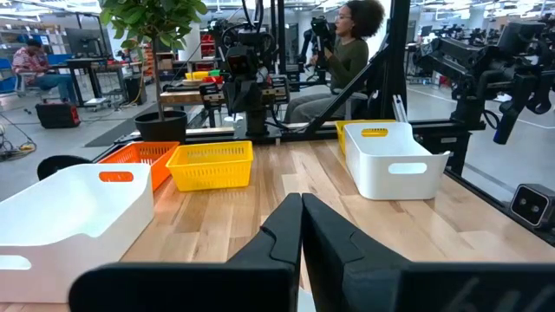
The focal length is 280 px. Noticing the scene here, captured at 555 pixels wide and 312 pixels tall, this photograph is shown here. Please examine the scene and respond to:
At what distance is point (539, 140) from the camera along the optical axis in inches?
135.69

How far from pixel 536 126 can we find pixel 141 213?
17.150 ft

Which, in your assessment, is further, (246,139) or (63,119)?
(63,119)

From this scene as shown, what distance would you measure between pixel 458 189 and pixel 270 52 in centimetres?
47.5

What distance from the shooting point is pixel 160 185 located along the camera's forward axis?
0.567 metres

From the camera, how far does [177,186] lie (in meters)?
0.533

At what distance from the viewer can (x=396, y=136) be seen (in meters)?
0.594

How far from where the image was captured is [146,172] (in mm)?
436

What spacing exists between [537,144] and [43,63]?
6931 mm

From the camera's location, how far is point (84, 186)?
0.458 metres

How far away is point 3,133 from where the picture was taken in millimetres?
3901

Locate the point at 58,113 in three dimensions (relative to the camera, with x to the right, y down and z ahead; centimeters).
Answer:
(-342.4, -71.2, 430.1)

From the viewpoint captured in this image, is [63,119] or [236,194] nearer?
[236,194]

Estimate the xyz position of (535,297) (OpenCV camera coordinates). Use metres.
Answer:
(0.033, 0.018, 0.036)

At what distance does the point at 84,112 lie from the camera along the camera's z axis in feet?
16.845

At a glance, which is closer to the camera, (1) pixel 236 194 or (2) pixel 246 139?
(1) pixel 236 194

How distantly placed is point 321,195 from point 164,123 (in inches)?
15.68

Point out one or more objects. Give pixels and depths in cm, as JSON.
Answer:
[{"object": "table", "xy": [295, 178], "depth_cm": 57.9}]
